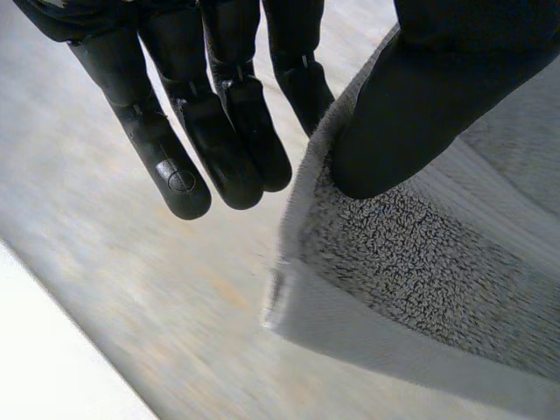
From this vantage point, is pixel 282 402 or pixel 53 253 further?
pixel 53 253

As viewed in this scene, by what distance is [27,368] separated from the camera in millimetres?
579

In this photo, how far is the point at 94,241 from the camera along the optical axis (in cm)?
66.3

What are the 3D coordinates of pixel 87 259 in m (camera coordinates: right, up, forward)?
(-0.371, -0.090, 0.657)

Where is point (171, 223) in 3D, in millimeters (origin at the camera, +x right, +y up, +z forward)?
(-199, -19, 621)

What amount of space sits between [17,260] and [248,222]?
0.52 m

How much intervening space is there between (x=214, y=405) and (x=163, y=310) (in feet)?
0.57

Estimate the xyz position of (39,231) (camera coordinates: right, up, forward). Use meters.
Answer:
(-0.504, -0.039, 0.712)

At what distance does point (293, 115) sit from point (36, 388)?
63.4 centimetres

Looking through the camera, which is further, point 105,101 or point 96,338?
point 105,101

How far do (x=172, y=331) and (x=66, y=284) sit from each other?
256 mm

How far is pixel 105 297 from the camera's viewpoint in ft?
2.05

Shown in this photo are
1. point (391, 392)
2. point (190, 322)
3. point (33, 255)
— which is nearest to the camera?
point (391, 392)

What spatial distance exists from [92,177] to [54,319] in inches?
11.18

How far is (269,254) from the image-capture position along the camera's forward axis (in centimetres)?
55.4

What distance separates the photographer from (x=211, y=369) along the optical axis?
0.53m

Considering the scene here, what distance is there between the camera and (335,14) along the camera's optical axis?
2.070 ft

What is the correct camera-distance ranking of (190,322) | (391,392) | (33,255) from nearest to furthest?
1. (391,392)
2. (190,322)
3. (33,255)

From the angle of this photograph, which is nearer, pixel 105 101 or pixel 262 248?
pixel 262 248

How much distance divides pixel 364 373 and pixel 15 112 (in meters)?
0.97

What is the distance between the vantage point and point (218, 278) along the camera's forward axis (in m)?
0.57

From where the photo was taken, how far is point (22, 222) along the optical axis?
734mm

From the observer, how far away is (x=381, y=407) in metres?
0.46
